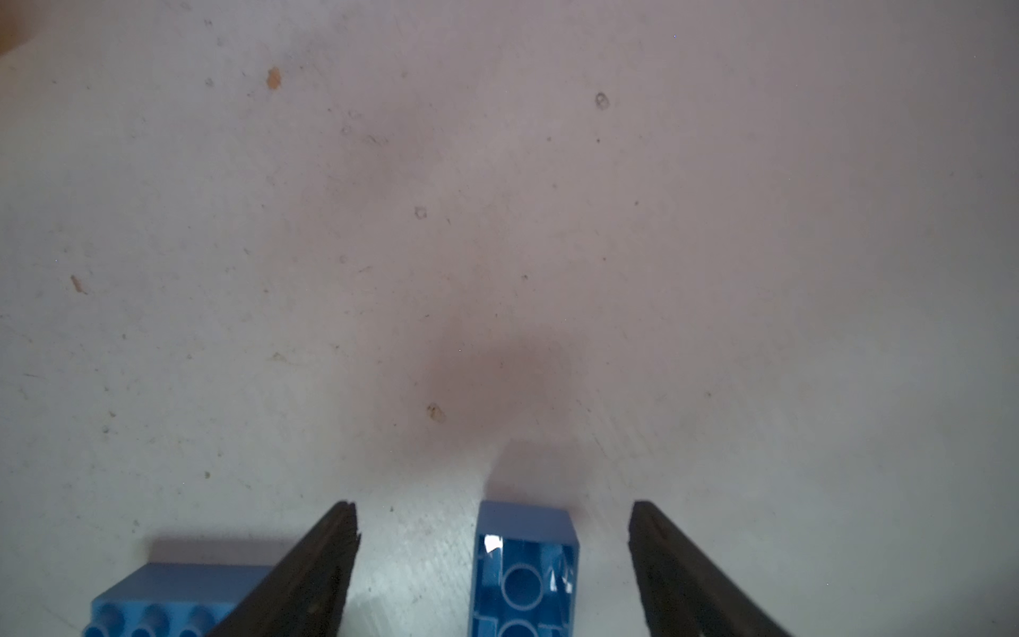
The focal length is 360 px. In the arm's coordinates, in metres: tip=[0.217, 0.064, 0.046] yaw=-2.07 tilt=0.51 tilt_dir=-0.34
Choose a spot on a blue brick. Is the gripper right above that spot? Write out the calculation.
Blue brick: pixel (525, 538)
Going straight down, the gripper lands at: (495, 466)
Gap right in the image ≈ 0.010 m
Gap up in the image ≈ -0.013 m
Image right, in the arm's axes = (cos(yaw), sin(yaw)) = (cos(-2.07), sin(-2.07)) = (-0.479, -0.878)
Image up, in the arm's axes = (-sin(yaw), cos(yaw)) = (0.878, -0.479)
Move = gap right × image right + gap up × image up = 0.010 × (-0.479, -0.878) + (-0.013) × (0.878, -0.479) = (-0.016, -0.003) m
New position = tip + move = (0.217, 0.064) + (-0.016, -0.003) = (0.201, 0.061) m
Distance to move = √((-0.016)² + (-0.003)²) = 0.016 m
Lined up (within 0.02 m)? 0.016 < 0.02, so yes
